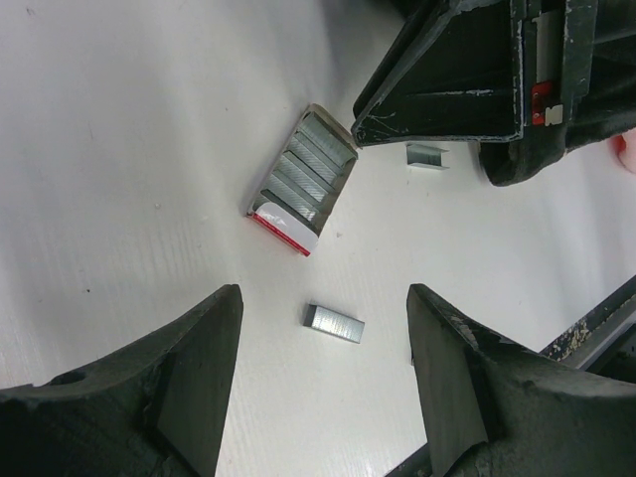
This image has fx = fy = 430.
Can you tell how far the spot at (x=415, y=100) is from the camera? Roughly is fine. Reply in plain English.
Estimated at 199mm.
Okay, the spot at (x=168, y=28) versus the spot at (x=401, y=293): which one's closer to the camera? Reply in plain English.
That would be the spot at (x=168, y=28).
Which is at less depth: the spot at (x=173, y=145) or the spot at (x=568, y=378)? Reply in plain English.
Closer: the spot at (x=568, y=378)
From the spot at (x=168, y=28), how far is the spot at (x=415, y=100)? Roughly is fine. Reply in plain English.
Looks like 119mm.
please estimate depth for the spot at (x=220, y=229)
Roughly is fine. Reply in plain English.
207mm, roughly.
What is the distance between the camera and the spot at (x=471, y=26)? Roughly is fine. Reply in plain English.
Somewhere near 172mm.
